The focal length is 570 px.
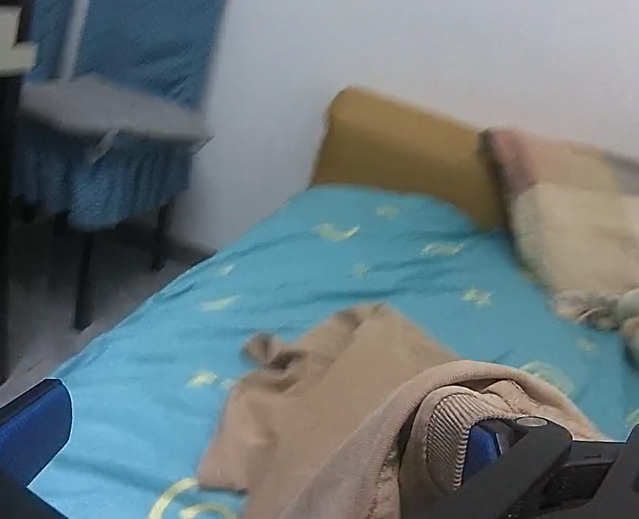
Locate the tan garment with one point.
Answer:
(315, 391)

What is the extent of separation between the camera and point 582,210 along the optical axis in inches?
36.54

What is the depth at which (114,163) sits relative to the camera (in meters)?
0.989

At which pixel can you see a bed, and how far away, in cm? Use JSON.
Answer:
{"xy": [338, 254], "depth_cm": 81.0}

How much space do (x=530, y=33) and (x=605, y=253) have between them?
0.508m

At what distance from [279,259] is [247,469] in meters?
0.385

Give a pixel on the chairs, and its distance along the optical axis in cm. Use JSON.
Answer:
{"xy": [125, 26], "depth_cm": 125.9}

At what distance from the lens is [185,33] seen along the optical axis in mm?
1237

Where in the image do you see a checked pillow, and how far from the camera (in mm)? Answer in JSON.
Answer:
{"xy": [627, 216], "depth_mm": 931}

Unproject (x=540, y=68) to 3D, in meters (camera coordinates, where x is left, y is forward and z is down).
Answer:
(-0.485, 1.105, -0.403)

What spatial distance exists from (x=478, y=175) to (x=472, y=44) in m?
0.300

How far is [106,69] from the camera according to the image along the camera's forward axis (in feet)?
4.270

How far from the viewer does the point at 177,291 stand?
0.641 metres

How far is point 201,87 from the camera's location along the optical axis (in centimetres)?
129.9

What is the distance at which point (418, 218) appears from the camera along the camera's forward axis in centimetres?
103.9

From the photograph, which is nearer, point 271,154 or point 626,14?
point 626,14

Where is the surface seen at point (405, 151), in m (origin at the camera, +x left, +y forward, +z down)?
(-0.175, 1.114, -0.215)

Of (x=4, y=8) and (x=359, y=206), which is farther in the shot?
(x=359, y=206)

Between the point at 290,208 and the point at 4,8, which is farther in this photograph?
the point at 290,208

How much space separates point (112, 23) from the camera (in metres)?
1.264

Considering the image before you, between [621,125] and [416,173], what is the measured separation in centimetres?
49.0
